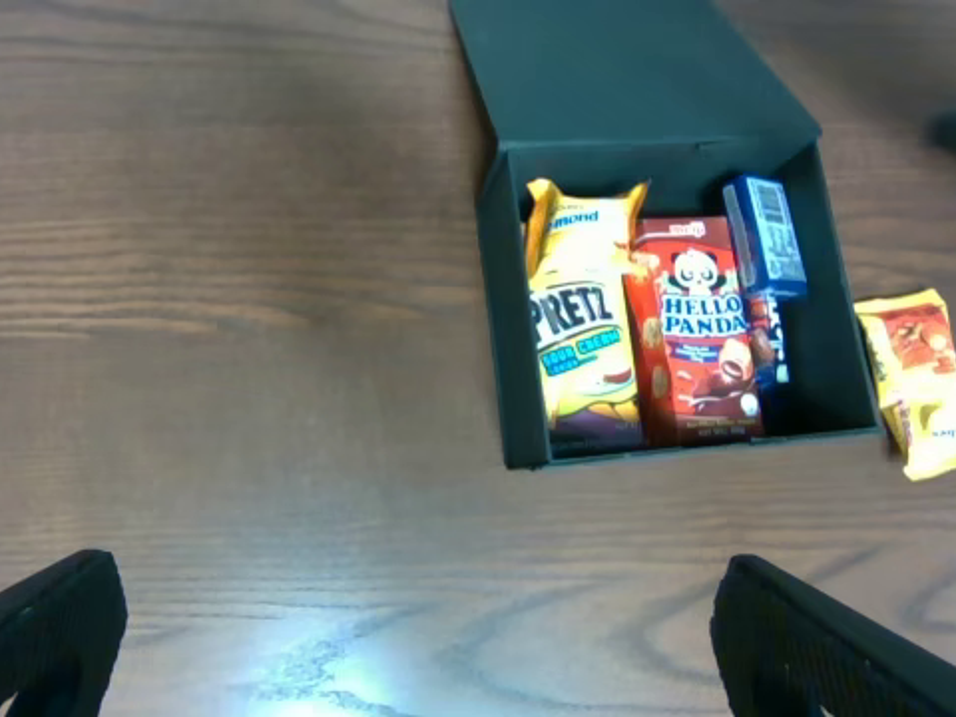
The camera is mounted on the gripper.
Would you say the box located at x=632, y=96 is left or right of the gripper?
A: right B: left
A
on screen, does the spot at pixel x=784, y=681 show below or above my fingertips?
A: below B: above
A
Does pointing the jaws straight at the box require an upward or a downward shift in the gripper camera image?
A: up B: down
A
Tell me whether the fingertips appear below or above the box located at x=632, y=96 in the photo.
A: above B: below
B
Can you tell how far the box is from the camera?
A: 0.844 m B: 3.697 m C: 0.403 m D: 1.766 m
C
